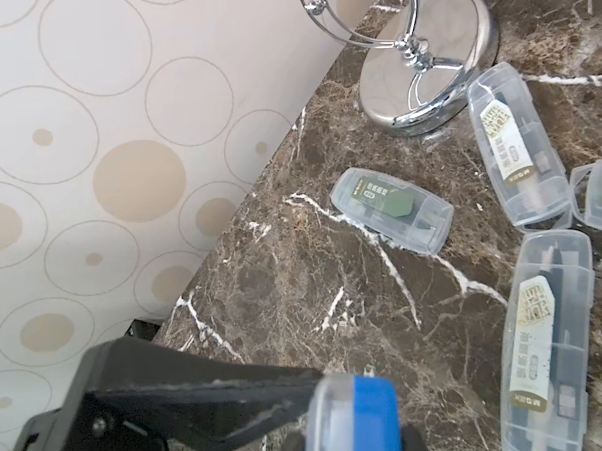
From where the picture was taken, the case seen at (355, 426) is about 0.080 m away.
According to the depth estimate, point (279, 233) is 0.496 m from the camera.
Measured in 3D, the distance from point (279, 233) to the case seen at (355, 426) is 0.419 m.
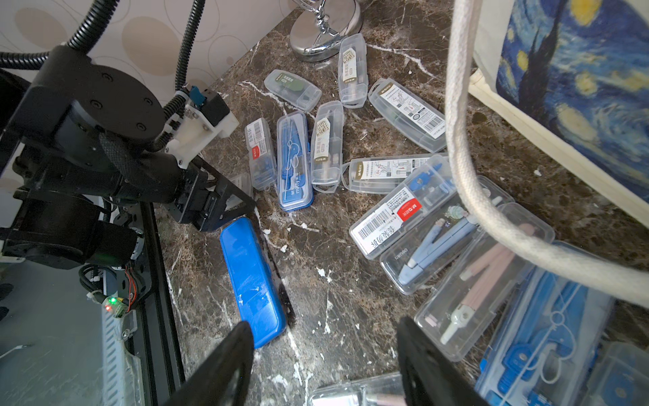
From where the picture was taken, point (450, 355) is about 0.195 m away.
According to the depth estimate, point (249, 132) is 0.390 m from the camera.
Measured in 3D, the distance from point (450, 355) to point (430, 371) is 0.170 m.
